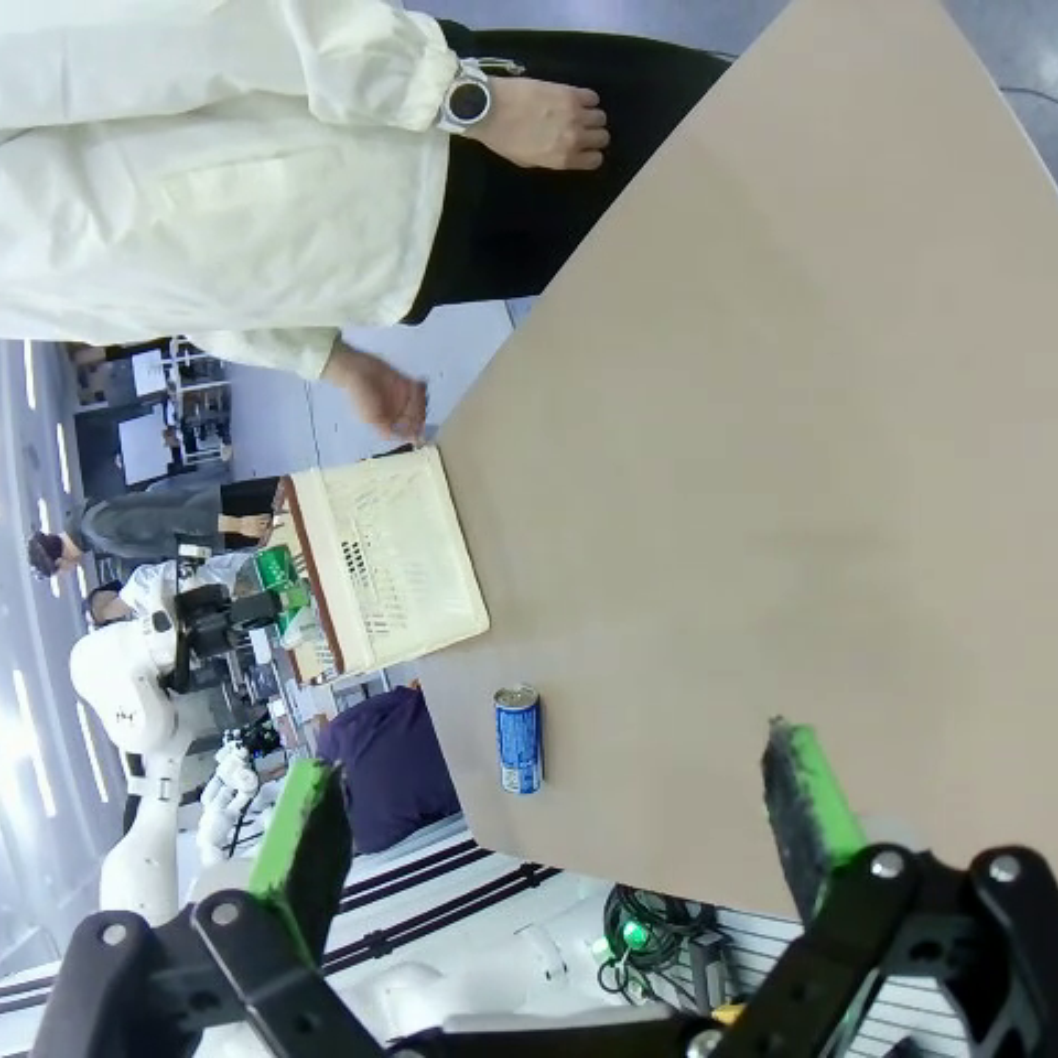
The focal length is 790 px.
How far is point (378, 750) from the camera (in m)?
2.342
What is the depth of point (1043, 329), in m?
0.334
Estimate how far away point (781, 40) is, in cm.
41.9
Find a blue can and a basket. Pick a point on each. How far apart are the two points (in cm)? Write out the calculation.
Blue can: at (519, 706), depth ≈ 90.7 cm
Basket: at (382, 530), depth ≈ 97.4 cm
Gap in the image plane ≈ 27.1 cm
Depth gap = 97.4 - 90.7 = 6.7 cm
Straight-line distance = √(gap in the image plane² + depth gap²) = √(27.1² + 6.7²) = 27.9 cm
